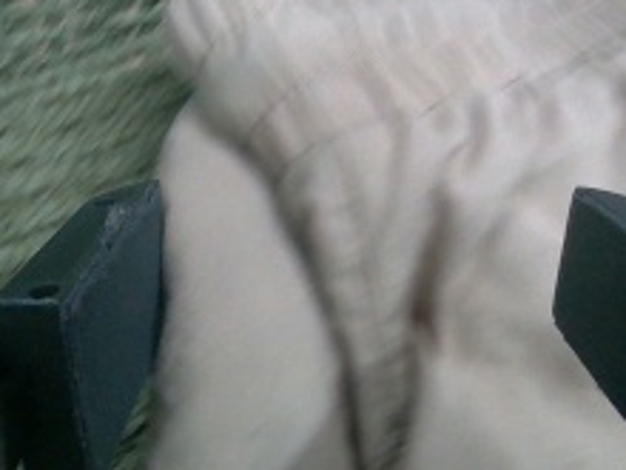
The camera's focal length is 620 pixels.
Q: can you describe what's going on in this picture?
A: a pale, off-white piece of clothing with a gathered band and lots of folds lies on a green textured surface. dark gripper fingers show at the left and right edges, and the picture is a bit blurry.
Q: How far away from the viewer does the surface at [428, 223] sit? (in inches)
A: 4.4
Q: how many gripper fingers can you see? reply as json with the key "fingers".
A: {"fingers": 2}
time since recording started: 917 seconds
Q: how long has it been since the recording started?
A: it has been 917 seconds since the recording started.
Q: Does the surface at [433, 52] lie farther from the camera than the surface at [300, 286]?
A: yes
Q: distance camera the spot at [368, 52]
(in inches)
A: 4.7
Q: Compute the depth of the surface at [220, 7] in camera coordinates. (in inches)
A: 4.6
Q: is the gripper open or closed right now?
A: it's open
